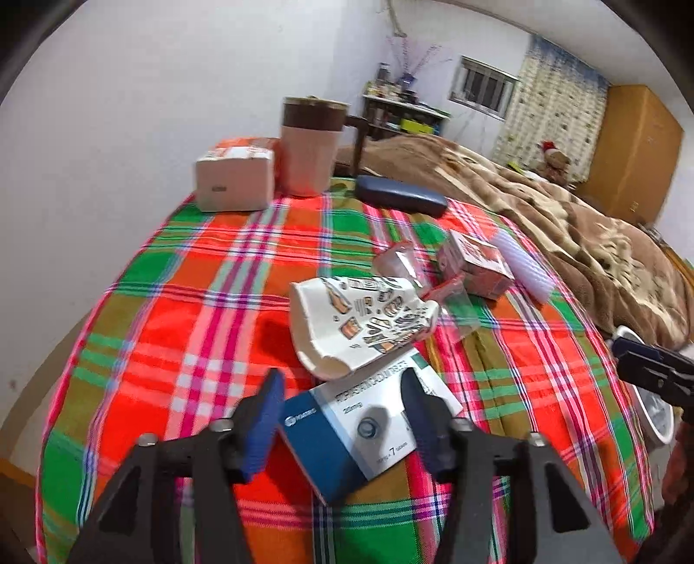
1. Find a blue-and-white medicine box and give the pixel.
(369, 430)
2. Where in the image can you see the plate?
I can't spot any plate.
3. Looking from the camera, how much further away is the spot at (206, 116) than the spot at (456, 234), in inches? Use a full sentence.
Along the viewing axis, the spot at (206, 116) lies beyond the spot at (456, 234) by 18 inches.
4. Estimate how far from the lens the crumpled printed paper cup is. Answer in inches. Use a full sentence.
Seen from the camera, the crumpled printed paper cup lies at a depth of 6 inches.
